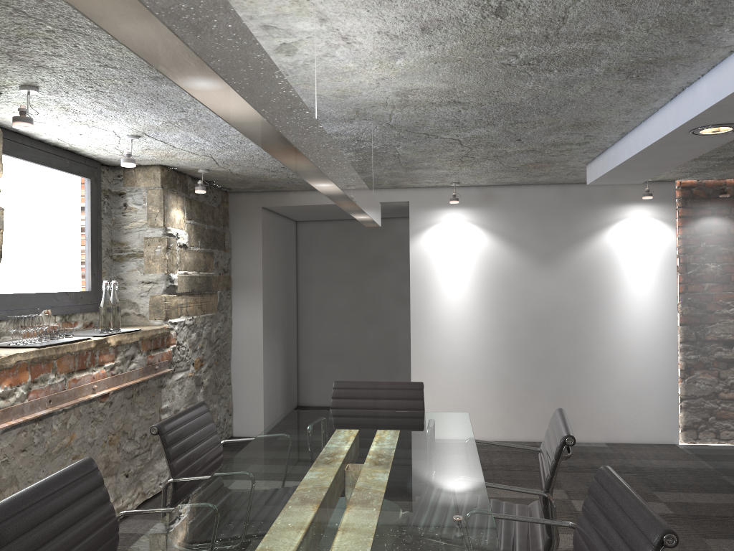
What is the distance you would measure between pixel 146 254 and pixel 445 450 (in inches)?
106

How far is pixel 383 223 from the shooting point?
683cm

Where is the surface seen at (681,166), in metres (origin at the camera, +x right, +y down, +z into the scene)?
(2.25, -0.78, 4.54)

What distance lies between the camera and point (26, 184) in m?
3.42

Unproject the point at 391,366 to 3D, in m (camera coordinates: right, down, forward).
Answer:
(0.26, 0.98, 6.81)

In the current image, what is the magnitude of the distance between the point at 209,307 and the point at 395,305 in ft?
7.68

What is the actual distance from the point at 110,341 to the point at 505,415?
3277 millimetres

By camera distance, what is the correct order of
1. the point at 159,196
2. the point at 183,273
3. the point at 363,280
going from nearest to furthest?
1. the point at 159,196
2. the point at 183,273
3. the point at 363,280

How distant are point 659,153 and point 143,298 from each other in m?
3.28

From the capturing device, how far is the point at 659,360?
5201 millimetres

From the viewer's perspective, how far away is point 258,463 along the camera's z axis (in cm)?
228

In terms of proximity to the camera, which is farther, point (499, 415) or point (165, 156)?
point (499, 415)

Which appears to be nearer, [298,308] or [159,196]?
[159,196]

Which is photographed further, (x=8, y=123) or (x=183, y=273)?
(x=183, y=273)

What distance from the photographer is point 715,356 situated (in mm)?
4483

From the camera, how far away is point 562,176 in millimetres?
4942

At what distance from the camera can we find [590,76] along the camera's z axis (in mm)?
2486

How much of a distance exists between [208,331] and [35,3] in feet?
11.3

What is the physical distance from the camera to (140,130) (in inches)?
130

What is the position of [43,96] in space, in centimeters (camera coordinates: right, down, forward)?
(-137, -76, 268)

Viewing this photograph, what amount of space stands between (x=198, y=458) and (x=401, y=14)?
5.96ft

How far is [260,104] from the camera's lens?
101 centimetres

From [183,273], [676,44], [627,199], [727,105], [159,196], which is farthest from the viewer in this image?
[627,199]
